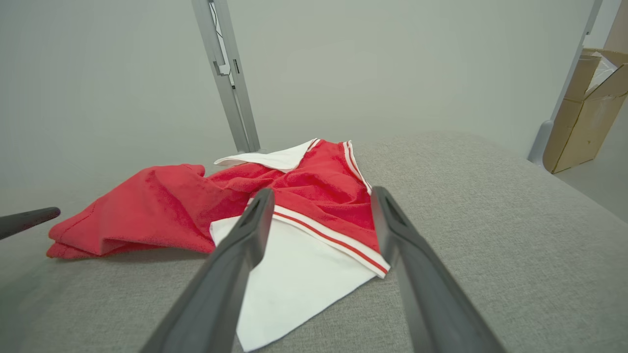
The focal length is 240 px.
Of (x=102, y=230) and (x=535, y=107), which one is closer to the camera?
(x=102, y=230)

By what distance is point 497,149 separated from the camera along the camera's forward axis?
390mm

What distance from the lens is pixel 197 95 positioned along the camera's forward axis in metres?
0.66

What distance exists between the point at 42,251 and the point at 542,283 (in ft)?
1.67

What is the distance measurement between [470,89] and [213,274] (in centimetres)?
84.7

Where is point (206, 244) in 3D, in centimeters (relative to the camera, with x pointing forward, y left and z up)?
(23.0, 10.2, -6.6)

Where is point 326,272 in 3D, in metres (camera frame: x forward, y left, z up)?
(0.210, -0.011, -0.085)

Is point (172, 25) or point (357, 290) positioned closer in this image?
point (357, 290)

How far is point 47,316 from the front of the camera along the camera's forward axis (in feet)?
0.65

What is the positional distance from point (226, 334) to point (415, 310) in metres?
0.05

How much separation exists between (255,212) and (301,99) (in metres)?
0.63

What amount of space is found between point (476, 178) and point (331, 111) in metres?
0.46

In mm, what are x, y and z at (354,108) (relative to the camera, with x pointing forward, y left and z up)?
(706, -119, 197)

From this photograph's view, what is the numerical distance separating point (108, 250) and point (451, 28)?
0.81 meters

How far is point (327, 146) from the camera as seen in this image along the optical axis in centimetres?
39.8

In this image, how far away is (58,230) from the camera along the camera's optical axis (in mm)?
241

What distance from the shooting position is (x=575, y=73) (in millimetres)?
703

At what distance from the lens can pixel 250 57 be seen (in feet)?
2.04

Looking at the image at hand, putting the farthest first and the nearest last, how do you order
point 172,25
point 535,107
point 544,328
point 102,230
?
point 535,107, point 172,25, point 102,230, point 544,328

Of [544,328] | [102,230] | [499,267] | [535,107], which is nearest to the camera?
[544,328]

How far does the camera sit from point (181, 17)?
566mm

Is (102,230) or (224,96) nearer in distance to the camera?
(102,230)

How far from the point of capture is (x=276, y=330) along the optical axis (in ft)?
0.58
